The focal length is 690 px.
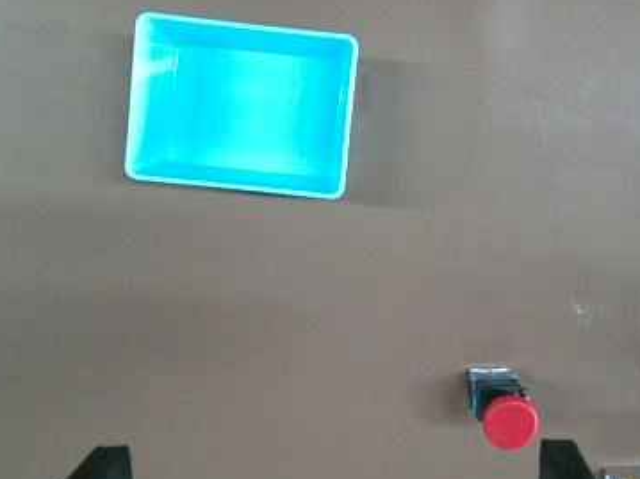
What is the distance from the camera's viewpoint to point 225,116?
1.715 ft

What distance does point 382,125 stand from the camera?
520 millimetres

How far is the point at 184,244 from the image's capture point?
53.8 centimetres

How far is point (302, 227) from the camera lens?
0.53 metres

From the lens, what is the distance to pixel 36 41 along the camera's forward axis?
52.0cm

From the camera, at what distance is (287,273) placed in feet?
1.77

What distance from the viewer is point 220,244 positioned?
1.762 ft

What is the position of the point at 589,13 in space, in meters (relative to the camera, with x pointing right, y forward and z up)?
(0.205, 0.502, 0.173)

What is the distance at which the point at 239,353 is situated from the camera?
1.800ft

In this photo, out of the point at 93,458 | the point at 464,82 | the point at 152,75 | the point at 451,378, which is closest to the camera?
the point at 93,458

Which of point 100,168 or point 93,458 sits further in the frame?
point 100,168

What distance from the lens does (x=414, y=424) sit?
0.55m

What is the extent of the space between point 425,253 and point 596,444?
21.1 centimetres

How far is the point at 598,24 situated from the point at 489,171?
14.1 cm

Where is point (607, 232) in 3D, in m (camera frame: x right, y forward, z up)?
(0.226, 0.525, 0.005)

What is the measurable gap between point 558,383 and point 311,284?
0.700 ft

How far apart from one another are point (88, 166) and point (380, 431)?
0.998 feet

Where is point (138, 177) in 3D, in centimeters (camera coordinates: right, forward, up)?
(-11.8, 46.2, 4.1)

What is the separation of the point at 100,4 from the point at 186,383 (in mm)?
293

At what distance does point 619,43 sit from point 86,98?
0.41 m

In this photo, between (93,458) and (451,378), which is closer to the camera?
(93,458)

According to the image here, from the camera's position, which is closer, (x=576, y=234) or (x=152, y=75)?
(x=152, y=75)

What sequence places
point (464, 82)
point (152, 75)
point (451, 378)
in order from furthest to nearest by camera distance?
point (451, 378), point (464, 82), point (152, 75)
